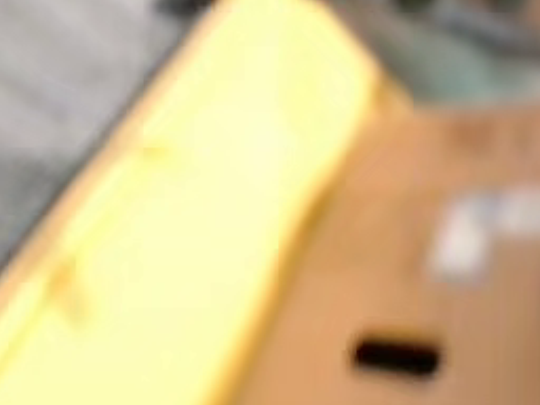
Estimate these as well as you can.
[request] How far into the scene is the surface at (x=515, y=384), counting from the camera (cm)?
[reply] Approximately 34.0cm.
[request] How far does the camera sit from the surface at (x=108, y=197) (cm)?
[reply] Approximately 45.2cm.
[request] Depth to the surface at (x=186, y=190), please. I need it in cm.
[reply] Roughly 48.2cm.
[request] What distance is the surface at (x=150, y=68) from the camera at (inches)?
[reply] Depth: 26.0in.
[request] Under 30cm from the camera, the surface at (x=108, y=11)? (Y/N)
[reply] N
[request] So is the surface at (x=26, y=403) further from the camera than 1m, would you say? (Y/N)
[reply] N
